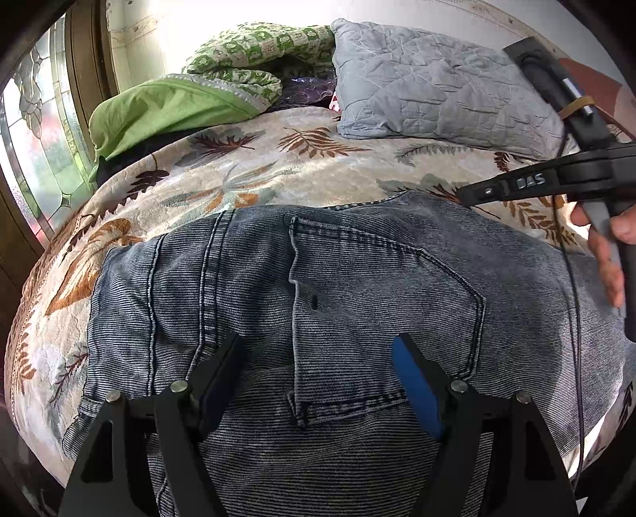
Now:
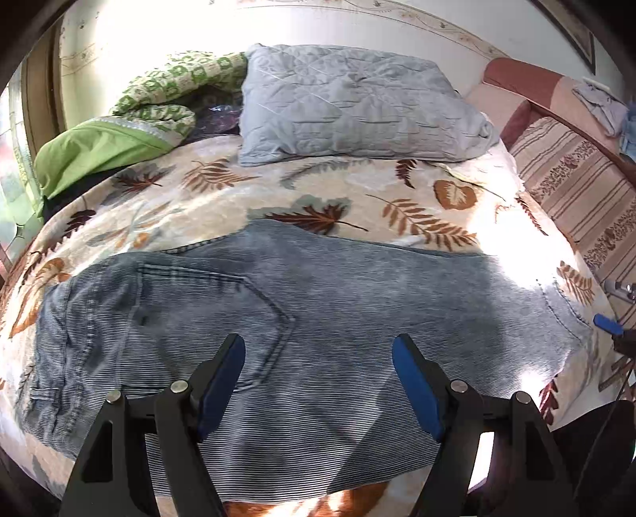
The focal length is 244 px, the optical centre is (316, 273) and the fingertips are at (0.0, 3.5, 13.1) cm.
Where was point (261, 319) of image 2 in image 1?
[455, 299]
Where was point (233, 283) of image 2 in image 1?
[412, 255]
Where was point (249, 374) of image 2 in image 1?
[463, 363]
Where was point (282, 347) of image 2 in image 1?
[482, 330]
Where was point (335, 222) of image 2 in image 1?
[470, 206]
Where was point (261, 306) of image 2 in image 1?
[450, 283]
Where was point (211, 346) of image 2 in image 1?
[416, 334]
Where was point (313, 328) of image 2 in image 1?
[498, 310]
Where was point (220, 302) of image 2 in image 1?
[404, 277]
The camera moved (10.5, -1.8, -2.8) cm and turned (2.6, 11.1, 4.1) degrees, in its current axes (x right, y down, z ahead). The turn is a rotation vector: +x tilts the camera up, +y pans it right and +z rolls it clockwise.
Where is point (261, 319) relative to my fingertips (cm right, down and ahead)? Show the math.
Same point in image 1: (455, 299)
Lens distortion: too large to triangulate
Estimated depth ≈ 18.0 cm
Right of the camera ≈ -4.2 cm
Down from the camera ≈ 3.5 cm
Offset = (right, down, depth) − fingertips = (-4.2, 3.5, 18.0) − (0.0, 3.5, 13.1) = (-4.2, 0.0, 4.9) cm
Would closing now pinch that exact spot? no
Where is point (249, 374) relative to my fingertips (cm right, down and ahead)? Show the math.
Same point in image 1: (463, 363)
Lens distortion: too large to triangulate
Estimated depth ≈ 14.6 cm
Right of the camera ≈ -4.4 cm
Down from the camera ≈ 6.6 cm
Offset = (right, down, depth) − fingertips = (-4.4, 6.6, 14.6) − (0.0, 3.5, 13.1) = (-4.4, 3.1, 1.5) cm
Would closing now pinch that exact spot? no
